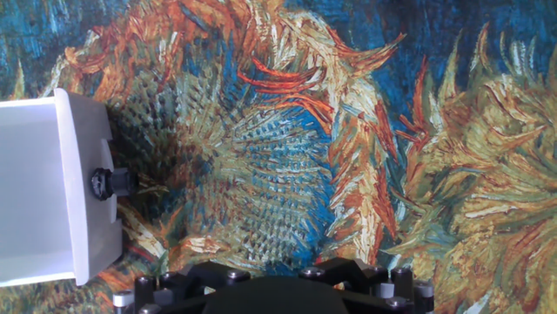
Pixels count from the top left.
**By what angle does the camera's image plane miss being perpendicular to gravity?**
1 degree.

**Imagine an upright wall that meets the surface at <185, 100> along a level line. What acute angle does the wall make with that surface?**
90 degrees.

